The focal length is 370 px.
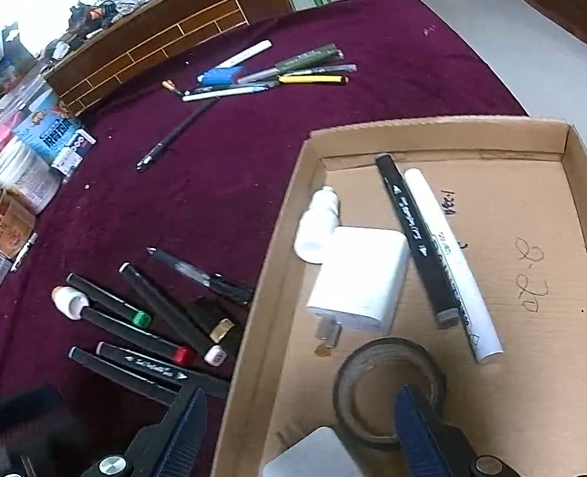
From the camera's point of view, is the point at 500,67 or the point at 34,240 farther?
the point at 500,67

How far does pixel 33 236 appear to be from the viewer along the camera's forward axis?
0.453 m

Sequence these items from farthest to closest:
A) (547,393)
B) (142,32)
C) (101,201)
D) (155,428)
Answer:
(142,32)
(101,201)
(547,393)
(155,428)

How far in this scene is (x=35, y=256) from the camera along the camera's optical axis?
0.428 m

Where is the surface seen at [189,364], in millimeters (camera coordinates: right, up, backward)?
(-72, -85, -237)

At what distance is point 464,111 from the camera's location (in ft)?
1.002

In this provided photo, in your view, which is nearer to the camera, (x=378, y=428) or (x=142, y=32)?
(x=378, y=428)

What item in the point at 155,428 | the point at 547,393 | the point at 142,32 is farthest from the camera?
the point at 142,32

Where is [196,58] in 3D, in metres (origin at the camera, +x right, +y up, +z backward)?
(-0.173, 0.333, -0.601)

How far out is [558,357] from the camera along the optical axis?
15.5 centimetres

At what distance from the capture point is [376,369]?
7.62 inches

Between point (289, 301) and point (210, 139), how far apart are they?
254 mm

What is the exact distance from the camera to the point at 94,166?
1.658ft

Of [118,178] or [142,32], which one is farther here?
[142,32]

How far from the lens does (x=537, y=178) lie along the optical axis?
226 millimetres

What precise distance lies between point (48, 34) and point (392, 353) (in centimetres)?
167.6

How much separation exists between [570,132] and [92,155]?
0.620 metres

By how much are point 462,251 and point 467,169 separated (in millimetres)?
74

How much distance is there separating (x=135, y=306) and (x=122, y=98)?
0.485m

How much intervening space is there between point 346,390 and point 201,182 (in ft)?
0.859

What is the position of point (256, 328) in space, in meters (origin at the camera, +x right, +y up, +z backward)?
(-0.021, -0.051, -0.207)

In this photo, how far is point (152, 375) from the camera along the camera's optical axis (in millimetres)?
234

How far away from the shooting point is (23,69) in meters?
1.060
